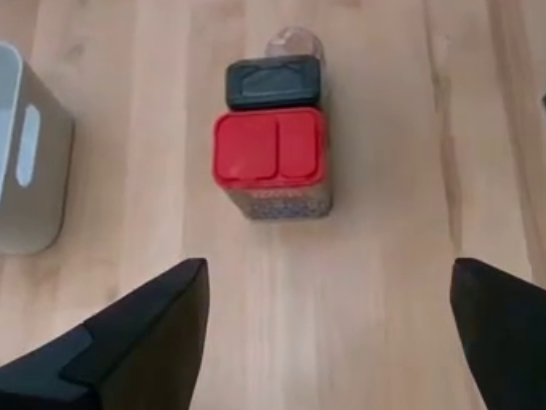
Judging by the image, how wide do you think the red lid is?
About 45 mm.
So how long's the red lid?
Probably 64 mm.
